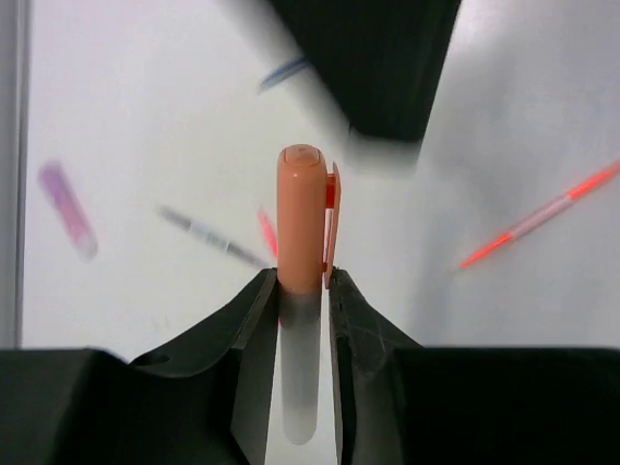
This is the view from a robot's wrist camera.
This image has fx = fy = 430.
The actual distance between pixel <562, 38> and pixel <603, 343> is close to 9 inches.
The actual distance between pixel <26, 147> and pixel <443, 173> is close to 20 inches.
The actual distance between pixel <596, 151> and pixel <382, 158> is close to 6 inches.
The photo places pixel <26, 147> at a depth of 21 inches.
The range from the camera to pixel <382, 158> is 14 inches.
